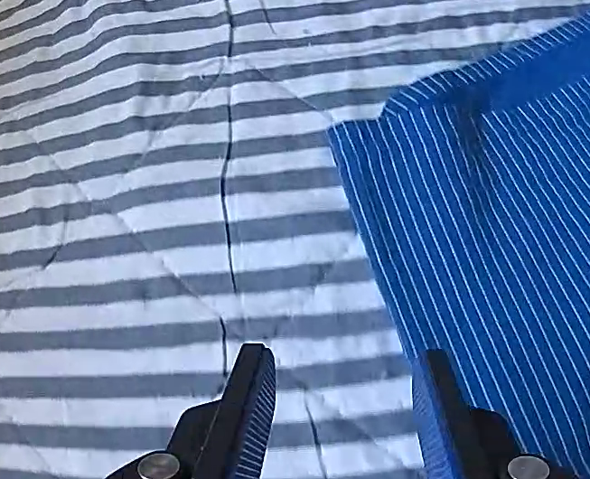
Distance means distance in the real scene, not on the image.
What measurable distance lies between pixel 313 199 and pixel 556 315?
109 mm

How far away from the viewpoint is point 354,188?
222 millimetres

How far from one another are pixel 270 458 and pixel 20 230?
168 millimetres

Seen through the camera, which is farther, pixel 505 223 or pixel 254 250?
pixel 254 250

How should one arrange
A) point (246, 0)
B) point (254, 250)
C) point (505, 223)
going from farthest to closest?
point (246, 0) → point (254, 250) → point (505, 223)

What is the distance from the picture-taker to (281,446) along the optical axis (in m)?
0.197

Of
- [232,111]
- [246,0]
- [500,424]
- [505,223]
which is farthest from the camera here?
[246,0]

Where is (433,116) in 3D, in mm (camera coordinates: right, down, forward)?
(57, -51, 222)

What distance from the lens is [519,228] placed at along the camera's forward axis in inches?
8.15

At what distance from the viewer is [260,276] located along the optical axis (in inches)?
8.92

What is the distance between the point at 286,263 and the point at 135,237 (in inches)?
2.82

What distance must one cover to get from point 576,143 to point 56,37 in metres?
0.302

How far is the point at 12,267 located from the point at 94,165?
0.066 meters

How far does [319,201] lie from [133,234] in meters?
0.085

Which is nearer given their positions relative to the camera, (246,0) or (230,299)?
(230,299)

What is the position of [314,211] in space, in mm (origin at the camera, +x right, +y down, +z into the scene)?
(8, -12, 233)

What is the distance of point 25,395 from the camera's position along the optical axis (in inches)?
8.82

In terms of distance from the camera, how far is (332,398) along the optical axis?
0.660ft

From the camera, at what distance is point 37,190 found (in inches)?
10.49

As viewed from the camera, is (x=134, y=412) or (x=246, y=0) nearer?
(x=134, y=412)

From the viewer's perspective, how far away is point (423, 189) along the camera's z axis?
217 millimetres

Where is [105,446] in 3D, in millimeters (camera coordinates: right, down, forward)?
(-79, 85, 209)

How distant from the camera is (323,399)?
0.663ft
